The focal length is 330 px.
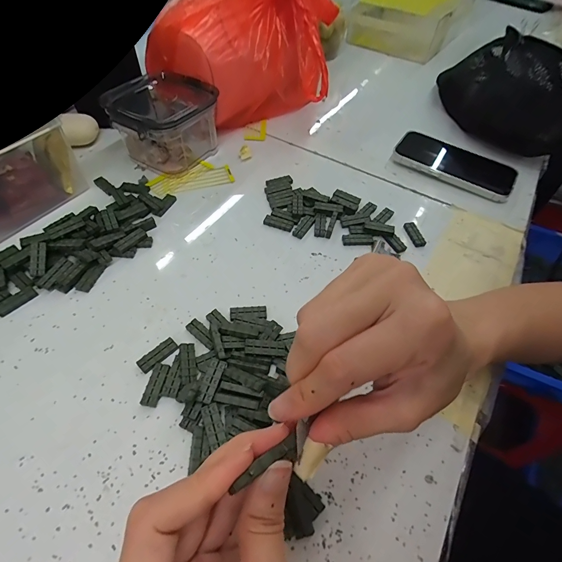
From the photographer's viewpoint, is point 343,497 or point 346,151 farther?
point 346,151

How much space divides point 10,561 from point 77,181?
13.48 inches

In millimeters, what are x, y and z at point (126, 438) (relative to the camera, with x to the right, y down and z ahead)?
(-109, 110, 232)

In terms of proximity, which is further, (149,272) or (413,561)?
(149,272)

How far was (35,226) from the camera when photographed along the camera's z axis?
13.21 inches

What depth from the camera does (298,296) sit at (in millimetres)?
308

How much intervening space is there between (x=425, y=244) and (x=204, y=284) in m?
0.236

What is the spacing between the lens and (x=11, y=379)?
254 millimetres

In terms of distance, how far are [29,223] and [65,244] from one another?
80mm

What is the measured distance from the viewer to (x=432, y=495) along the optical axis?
221 millimetres

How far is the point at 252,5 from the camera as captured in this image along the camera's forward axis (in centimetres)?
40.7

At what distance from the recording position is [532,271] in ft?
2.560

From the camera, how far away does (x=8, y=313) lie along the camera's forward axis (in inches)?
11.28

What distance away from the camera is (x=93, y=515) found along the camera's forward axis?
206 millimetres

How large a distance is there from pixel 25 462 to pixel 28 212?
25.5 cm

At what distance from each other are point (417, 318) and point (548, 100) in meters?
0.604

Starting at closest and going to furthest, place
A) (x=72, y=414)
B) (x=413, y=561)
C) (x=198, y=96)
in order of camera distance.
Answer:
(x=413, y=561) → (x=72, y=414) → (x=198, y=96)

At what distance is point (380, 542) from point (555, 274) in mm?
822

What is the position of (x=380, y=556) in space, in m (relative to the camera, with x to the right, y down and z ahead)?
(0.060, 0.166, 0.200)

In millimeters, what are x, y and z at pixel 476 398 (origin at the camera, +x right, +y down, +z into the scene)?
(153, 92, 259)

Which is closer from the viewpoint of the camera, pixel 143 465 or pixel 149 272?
pixel 143 465

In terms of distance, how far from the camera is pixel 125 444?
23.0 cm

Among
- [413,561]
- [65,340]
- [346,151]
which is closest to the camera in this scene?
[413,561]
